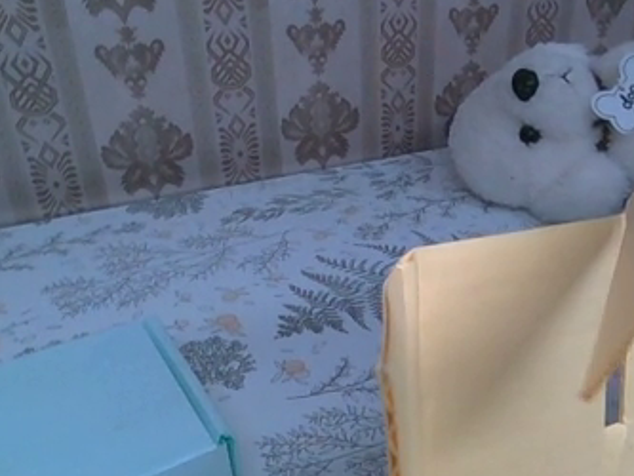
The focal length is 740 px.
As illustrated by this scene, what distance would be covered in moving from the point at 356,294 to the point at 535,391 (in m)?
0.34

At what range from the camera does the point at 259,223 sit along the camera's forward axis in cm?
53.6

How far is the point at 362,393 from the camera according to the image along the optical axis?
14.71 inches

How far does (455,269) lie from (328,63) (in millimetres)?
532

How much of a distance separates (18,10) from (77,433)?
337 mm

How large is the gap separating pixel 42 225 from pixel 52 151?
0.202ft

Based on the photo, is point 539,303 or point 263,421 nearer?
point 539,303

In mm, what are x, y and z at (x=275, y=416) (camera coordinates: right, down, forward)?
(-20, 87, 362)

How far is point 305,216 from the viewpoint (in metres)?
0.54

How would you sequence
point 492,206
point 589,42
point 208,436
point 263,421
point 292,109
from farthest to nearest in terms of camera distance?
point 589,42, point 292,109, point 492,206, point 263,421, point 208,436

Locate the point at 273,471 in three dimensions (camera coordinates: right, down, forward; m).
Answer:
(-0.020, 0.105, 0.330)

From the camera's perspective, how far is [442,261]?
0.329 feet

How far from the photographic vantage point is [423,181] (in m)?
0.59

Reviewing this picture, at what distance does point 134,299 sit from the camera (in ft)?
1.51

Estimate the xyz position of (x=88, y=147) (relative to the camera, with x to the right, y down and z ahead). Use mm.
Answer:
(-169, -66, 581)

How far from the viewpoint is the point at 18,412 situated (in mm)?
313

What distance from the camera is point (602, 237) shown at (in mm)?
115

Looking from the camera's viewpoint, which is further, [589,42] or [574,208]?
[589,42]

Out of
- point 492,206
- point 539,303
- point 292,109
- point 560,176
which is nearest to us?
point 539,303

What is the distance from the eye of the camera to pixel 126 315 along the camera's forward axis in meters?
0.45

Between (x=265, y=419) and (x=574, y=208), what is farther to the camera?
(x=574, y=208)

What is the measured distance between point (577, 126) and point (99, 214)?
342 mm

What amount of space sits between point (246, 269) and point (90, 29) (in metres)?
0.21
